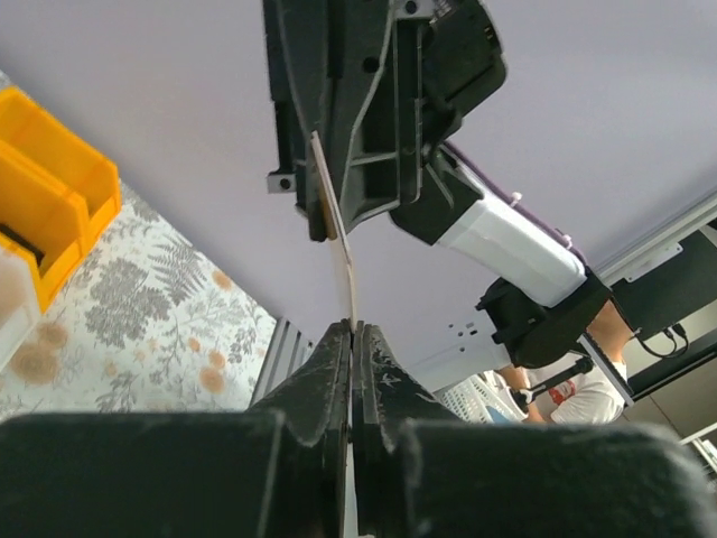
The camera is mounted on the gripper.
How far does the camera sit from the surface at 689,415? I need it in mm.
around 4232 millimeters
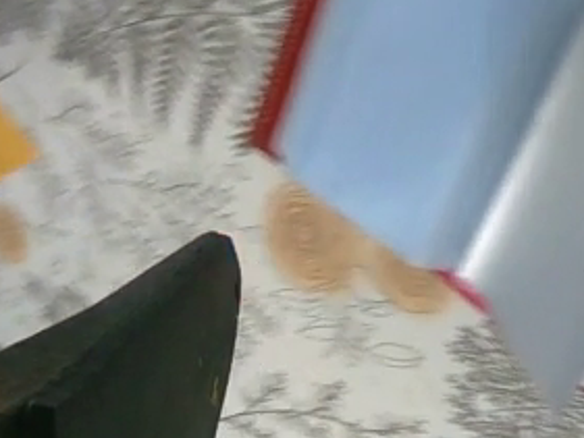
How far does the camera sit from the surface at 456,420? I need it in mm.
around 289 millimeters
